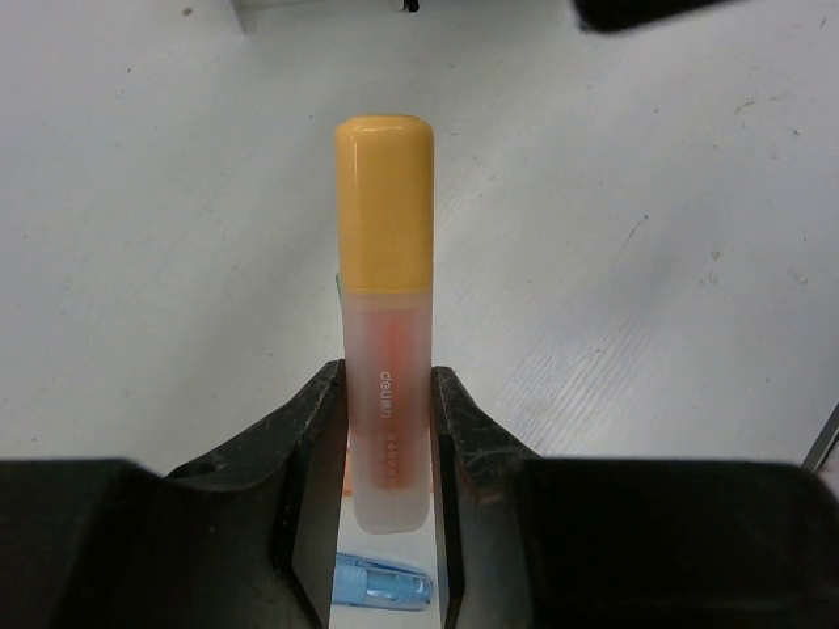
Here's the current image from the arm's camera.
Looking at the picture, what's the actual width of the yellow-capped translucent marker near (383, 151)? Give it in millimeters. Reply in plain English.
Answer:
From the image, the width of the yellow-capped translucent marker near (383, 151) is estimated at 22 mm.
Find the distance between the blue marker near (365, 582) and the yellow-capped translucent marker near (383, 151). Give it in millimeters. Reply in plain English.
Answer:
A straight line from the blue marker near (365, 582) to the yellow-capped translucent marker near (383, 151) would be 243 mm long.
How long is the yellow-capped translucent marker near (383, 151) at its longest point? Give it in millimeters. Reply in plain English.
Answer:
From one end to the other, the yellow-capped translucent marker near (383, 151) is roughly 115 mm.
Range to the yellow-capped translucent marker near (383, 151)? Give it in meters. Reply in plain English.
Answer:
The yellow-capped translucent marker near (383, 151) appears at a camera distance of 0.117 m.
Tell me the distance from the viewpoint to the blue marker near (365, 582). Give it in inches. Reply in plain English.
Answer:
In this image, the depth of the blue marker near (365, 582) is roughly 10.9 in.
